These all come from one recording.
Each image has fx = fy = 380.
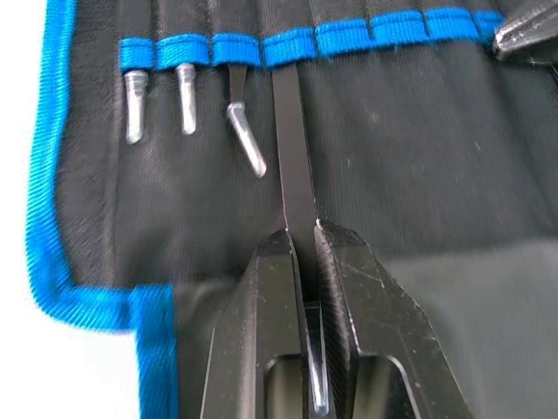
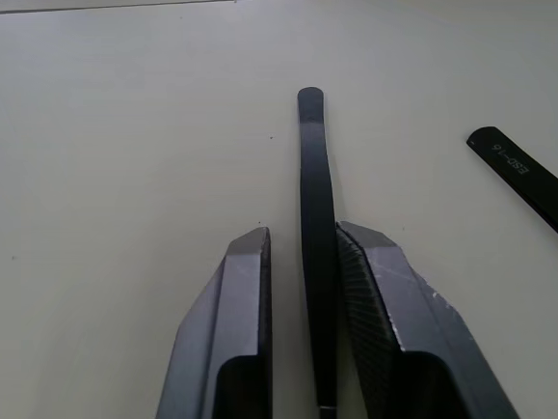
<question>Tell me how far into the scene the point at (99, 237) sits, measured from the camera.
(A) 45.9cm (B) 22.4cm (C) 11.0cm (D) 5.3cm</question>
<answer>C</answer>
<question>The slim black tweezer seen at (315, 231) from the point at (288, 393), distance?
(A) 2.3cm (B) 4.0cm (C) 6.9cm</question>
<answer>B</answer>
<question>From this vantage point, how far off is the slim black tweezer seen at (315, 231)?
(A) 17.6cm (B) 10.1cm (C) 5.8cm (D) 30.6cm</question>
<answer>B</answer>
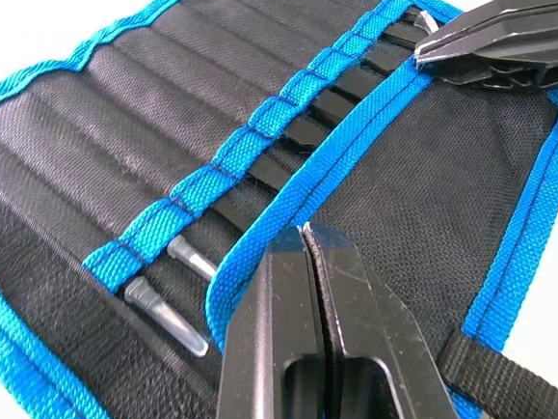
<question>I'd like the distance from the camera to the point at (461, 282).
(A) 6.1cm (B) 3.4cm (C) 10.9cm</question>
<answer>C</answer>
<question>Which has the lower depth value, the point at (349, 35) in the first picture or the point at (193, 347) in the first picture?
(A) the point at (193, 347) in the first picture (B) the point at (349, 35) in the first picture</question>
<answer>A</answer>
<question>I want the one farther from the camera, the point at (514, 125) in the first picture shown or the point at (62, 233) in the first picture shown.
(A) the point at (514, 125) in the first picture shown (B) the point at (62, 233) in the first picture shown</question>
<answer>A</answer>
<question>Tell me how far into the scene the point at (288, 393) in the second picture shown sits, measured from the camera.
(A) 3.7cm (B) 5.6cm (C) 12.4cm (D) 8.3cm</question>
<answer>D</answer>
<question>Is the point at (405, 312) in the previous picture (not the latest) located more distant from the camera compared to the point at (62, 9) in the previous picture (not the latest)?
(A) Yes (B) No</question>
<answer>B</answer>
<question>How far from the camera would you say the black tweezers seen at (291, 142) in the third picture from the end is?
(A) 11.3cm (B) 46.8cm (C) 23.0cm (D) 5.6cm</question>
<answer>A</answer>
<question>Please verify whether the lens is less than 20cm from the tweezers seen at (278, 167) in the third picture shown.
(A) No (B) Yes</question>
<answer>B</answer>
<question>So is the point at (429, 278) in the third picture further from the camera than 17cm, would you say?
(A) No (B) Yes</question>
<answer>A</answer>
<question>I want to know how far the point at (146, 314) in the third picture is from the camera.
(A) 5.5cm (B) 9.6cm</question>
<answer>B</answer>
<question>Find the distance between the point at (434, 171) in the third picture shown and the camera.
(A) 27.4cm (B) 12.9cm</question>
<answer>B</answer>
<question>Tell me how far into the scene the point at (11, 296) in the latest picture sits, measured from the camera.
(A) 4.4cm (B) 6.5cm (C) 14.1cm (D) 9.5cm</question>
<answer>D</answer>
